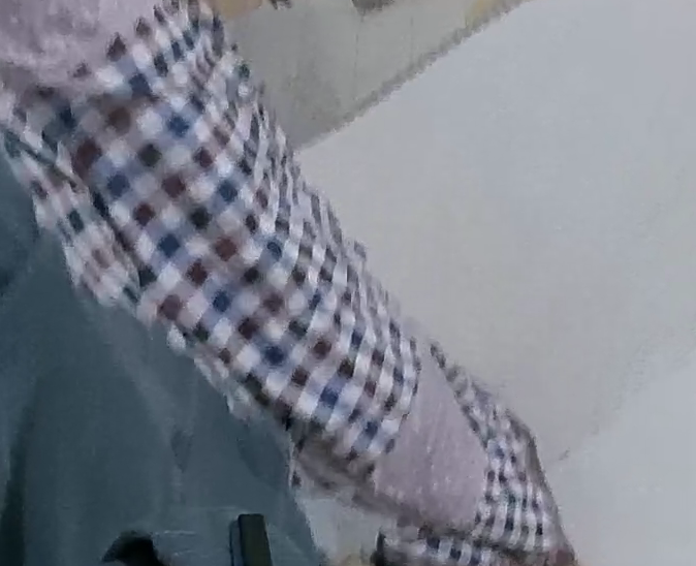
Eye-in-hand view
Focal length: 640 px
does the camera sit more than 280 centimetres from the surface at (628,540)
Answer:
no
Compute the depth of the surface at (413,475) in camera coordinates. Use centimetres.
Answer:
92.4 centimetres
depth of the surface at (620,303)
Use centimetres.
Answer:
154.1 centimetres
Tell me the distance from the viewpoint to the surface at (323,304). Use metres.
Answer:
0.824 metres
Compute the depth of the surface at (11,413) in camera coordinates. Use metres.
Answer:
0.165 metres
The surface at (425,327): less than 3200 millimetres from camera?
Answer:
yes
